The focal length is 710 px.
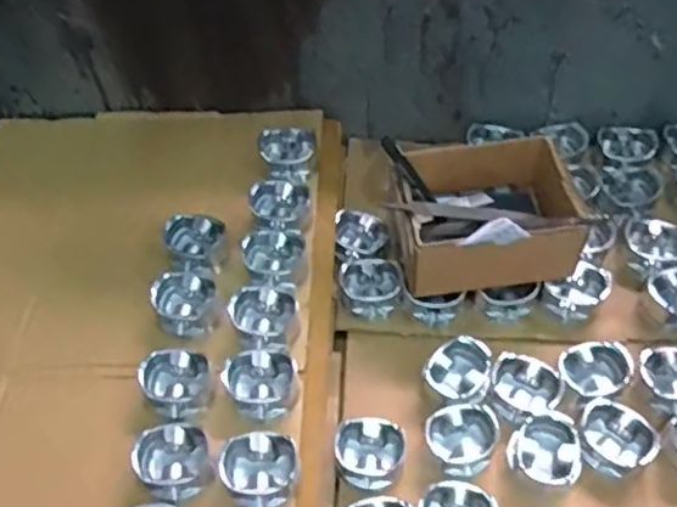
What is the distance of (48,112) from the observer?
3.522 ft

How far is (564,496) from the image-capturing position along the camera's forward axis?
0.752m

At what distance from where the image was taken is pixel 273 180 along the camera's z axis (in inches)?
34.74

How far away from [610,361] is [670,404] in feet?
0.254

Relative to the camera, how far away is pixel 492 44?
912 millimetres

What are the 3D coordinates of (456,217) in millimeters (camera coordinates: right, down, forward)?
(137, -42, 829)

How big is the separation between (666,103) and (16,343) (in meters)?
0.908

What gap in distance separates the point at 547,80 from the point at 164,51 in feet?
1.784

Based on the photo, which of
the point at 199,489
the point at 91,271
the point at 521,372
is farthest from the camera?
the point at 91,271

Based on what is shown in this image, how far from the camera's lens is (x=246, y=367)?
75.2 centimetres

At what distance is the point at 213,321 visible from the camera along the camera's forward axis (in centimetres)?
81.2

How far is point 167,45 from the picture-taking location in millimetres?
1037

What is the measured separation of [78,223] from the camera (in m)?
0.900

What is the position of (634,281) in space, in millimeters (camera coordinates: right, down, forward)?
(368, 35, 886)

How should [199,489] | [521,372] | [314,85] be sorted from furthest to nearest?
[314,85]
[521,372]
[199,489]

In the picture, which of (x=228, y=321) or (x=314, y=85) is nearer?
(x=228, y=321)

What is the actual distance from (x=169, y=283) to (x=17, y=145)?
1.299 ft

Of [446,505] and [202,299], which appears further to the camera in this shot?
[202,299]

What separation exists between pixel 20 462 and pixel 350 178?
0.582 m

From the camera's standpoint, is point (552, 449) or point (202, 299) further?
point (202, 299)

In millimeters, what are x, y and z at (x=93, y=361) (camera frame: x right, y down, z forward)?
(-293, 129, 838)

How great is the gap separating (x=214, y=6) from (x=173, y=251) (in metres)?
0.383

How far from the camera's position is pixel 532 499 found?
753 mm
